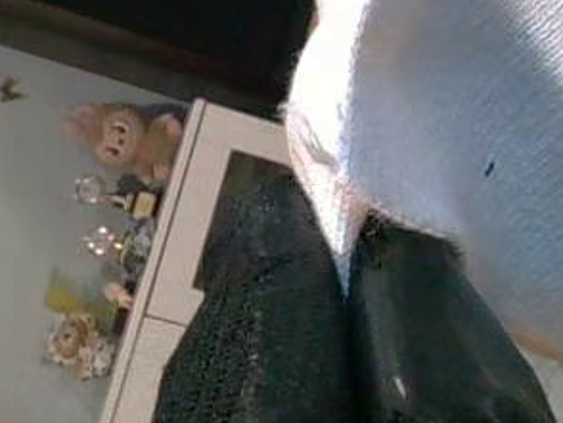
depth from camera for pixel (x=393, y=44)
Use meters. The camera is 0.075 meters from pixel (x=393, y=44).
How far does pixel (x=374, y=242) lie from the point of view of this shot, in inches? 2.9 inches.
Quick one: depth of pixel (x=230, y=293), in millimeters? Estimated at 70 millimeters.
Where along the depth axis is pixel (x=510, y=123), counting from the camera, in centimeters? Estimated at 8.2 centimeters.
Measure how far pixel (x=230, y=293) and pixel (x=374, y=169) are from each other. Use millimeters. Best guess: 18 millimeters.
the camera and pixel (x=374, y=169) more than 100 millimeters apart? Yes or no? no
